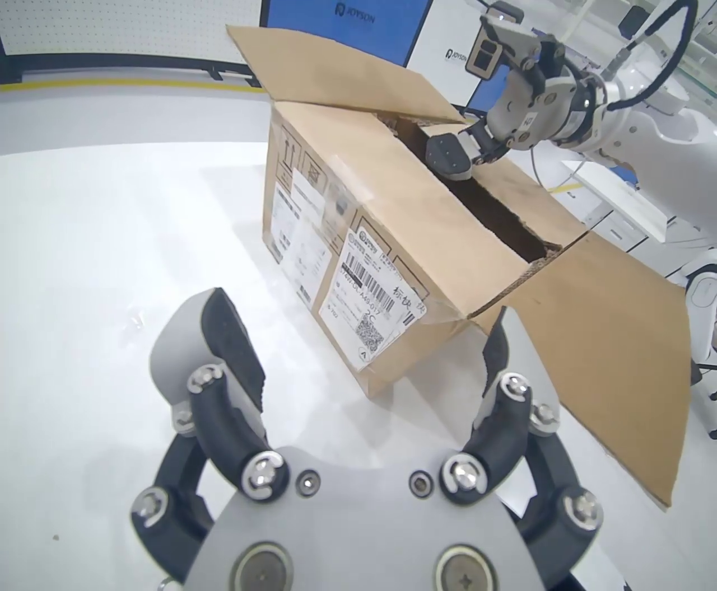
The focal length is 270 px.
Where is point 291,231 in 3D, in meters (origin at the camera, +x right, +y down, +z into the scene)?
(-0.077, -0.065, 0.274)

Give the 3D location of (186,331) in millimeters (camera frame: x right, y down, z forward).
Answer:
(-53, 11, 77)

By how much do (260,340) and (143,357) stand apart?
9.6 centimetres

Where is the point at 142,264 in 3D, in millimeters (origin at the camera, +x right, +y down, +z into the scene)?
(-230, -31, 265)

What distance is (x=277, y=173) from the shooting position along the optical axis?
0.850ft

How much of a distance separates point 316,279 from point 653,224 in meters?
1.83

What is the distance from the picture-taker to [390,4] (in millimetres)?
2039

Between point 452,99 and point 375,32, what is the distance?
153.2cm

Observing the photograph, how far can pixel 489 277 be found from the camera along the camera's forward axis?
0.608ft

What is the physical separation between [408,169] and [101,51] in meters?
2.36

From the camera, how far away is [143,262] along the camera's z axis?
0.27 metres

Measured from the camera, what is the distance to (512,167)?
0.35 meters

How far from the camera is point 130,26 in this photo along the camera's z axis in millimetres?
1362

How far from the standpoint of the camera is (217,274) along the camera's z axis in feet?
0.95

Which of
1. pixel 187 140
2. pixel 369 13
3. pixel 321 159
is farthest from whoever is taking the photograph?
pixel 369 13

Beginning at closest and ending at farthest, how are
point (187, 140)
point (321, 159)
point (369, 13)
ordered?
point (321, 159) → point (187, 140) → point (369, 13)

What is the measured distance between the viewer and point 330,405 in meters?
0.25

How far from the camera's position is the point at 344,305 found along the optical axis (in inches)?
9.58

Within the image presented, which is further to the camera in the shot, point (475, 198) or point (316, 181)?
point (475, 198)

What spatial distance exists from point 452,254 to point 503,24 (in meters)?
0.17

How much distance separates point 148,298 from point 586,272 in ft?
1.34

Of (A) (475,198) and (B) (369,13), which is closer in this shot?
(A) (475,198)
